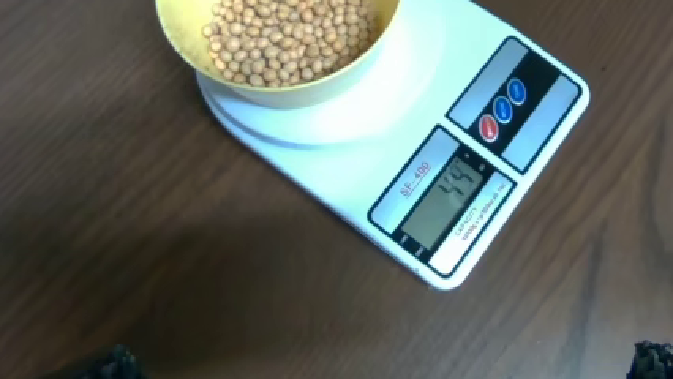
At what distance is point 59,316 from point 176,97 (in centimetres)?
14.1

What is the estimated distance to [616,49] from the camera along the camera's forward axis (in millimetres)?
311

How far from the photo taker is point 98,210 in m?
0.31

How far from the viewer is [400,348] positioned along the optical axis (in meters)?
0.27

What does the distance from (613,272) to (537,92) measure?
4.35 inches

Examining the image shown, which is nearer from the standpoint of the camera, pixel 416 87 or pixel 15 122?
pixel 416 87

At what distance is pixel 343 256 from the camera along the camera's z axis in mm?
287

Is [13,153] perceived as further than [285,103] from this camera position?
Yes

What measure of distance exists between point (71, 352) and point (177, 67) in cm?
17.7

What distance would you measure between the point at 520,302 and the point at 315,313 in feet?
0.37

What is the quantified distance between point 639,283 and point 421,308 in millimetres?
122

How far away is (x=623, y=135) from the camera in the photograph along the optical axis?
293 millimetres

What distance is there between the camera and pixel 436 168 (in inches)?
10.91

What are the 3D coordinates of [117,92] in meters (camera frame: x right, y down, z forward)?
(-0.135, -0.060, 0.334)

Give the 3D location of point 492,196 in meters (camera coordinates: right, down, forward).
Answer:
(0.085, 0.004, 0.274)

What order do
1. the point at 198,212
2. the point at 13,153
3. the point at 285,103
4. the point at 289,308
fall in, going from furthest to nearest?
the point at 13,153 > the point at 198,212 > the point at 289,308 > the point at 285,103

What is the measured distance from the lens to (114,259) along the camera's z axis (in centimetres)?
30.0

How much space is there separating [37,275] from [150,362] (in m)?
0.08

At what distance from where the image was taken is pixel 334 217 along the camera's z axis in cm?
29.4

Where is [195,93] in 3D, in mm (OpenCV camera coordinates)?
(-86, -59, 329)

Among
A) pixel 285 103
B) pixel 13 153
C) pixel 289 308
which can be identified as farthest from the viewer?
pixel 13 153

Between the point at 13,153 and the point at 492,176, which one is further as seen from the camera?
the point at 13,153

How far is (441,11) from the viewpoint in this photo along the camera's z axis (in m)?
0.30
